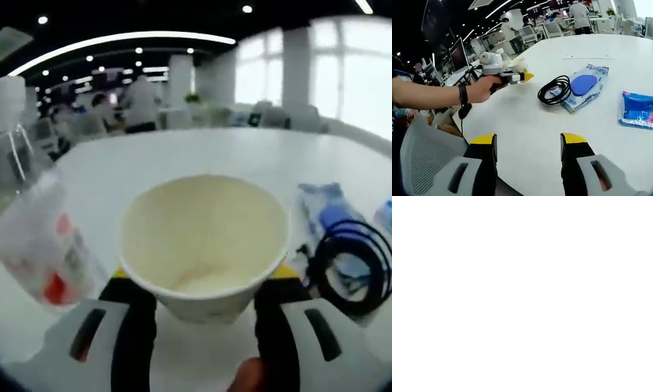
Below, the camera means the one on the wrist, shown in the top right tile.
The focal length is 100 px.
Q1. Going by depth from the camera, is the white round table located at (x=604, y=54) the nearer one relative to the surface at (x=545, y=38)? Yes or no?
A1. Yes.

Q2. So how far away from us is the wipes pack located at (x=584, y=85) in this picture?
A2. 274 mm.

Q3. Depth reading at the cup located at (x=519, y=64)?
A3. 354 mm.

